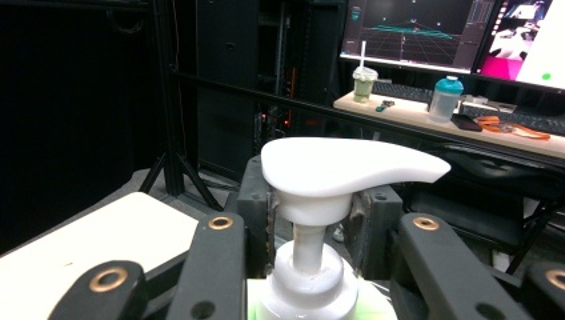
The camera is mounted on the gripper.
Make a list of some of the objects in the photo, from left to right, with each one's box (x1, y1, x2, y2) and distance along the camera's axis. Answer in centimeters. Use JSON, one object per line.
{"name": "computer monitor", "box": [340, 0, 496, 75], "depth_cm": 126.9}
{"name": "plastic drink cup", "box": [353, 67, 378, 103], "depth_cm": 116.9}
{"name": "black keyboard", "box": [372, 81, 433, 104], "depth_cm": 138.8}
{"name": "black office chair", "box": [401, 143, 565, 275], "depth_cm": 111.4}
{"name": "black smartphone", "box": [450, 113, 482, 132], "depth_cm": 104.4}
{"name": "black keyboard", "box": [460, 104, 565, 136], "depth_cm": 104.1}
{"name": "orange pliers", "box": [474, 116, 550, 140], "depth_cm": 102.2}
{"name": "computer monitor", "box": [476, 0, 565, 93], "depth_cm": 113.1}

